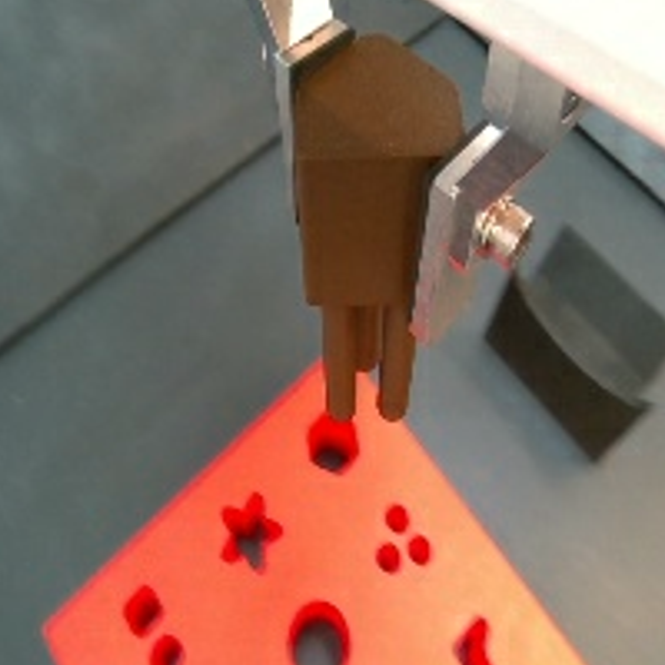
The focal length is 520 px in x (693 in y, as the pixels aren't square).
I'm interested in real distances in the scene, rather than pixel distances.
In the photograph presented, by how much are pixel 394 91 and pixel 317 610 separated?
0.26 metres

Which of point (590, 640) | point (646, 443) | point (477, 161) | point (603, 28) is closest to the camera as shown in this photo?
point (603, 28)

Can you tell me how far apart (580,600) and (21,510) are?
40.0 centimetres

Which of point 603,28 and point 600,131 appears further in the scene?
point 600,131

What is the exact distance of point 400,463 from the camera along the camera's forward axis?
0.34 meters

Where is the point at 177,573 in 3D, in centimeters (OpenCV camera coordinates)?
(-9.2, 10.8, 30.9)

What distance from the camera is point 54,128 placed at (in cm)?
41.4

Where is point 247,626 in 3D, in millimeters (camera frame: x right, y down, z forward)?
(-49, 129, 299)

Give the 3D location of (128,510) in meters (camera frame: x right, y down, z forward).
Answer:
(-0.147, 0.096, 0.372)

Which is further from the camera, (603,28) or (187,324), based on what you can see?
(187,324)

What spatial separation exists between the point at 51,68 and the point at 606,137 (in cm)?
52.3

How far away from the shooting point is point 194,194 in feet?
1.59

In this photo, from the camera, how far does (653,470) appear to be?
0.40 m

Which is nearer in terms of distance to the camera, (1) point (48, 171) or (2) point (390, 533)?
(2) point (390, 533)

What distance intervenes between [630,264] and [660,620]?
0.803 ft

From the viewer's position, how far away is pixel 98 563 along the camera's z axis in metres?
0.36

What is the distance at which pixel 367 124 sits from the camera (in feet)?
0.43

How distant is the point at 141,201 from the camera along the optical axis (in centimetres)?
46.0

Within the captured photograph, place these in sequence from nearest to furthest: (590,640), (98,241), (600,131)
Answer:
(590,640), (98,241), (600,131)

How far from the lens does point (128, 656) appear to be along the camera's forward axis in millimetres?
289

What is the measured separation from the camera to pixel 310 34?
14.4 cm

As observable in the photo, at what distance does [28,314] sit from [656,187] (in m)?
0.59

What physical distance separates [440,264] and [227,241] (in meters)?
0.37
